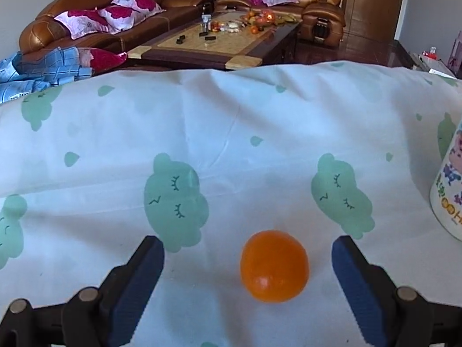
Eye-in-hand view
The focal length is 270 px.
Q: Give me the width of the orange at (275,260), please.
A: Roughly 35 mm.
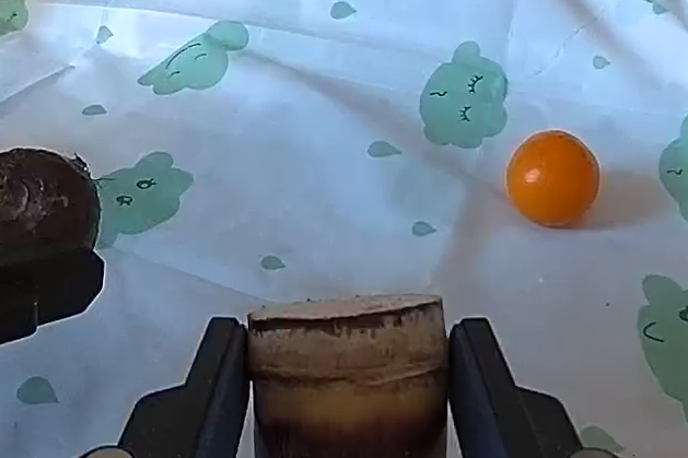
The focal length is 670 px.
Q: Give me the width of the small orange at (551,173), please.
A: Roughly 36 mm.
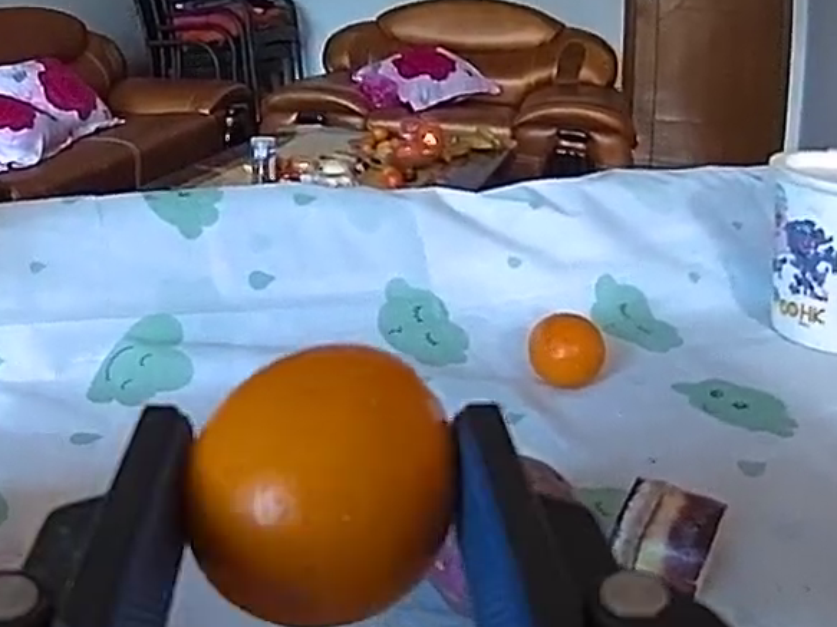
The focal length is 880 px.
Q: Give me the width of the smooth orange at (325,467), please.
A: Roughly 34 mm.
